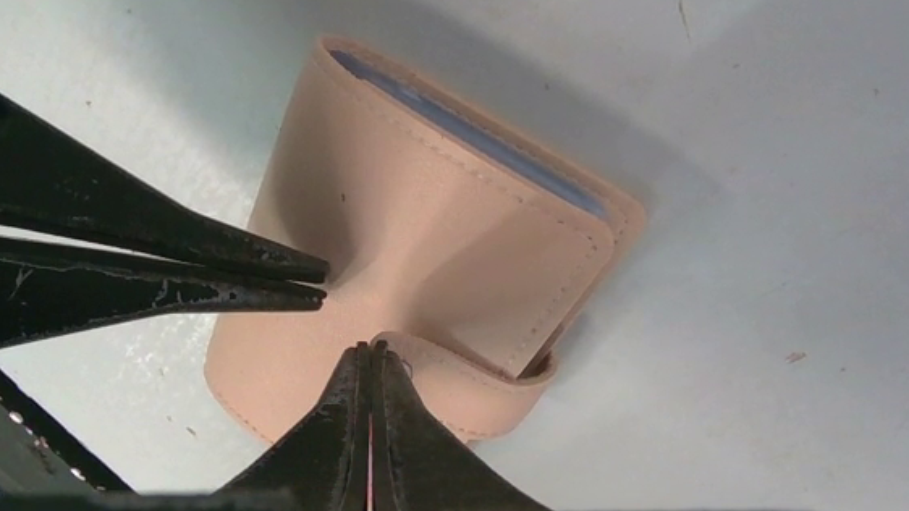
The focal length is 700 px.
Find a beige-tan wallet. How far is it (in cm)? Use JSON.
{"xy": [469, 233], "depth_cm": 13.7}
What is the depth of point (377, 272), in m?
0.151
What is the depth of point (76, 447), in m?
0.277
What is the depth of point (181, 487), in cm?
26.2
